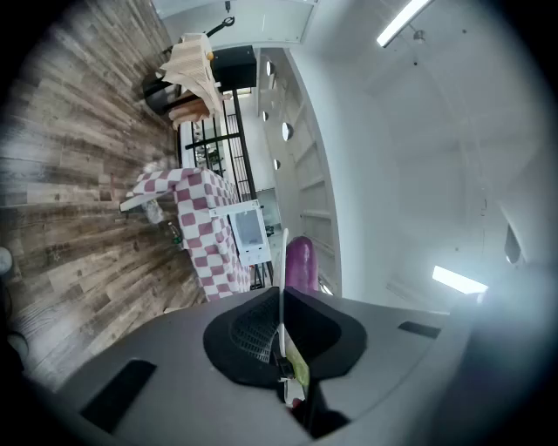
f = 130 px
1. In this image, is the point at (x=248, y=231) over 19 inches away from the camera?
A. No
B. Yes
B.
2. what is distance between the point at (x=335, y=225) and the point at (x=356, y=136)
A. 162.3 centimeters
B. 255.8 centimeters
A.
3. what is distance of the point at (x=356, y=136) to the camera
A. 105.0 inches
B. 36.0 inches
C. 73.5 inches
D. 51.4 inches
C.
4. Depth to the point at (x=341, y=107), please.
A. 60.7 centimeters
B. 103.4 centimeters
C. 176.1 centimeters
C.
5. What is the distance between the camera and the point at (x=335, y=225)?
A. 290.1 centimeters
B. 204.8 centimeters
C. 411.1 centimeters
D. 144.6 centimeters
B.
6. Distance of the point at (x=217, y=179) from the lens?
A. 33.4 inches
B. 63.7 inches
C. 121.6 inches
A.
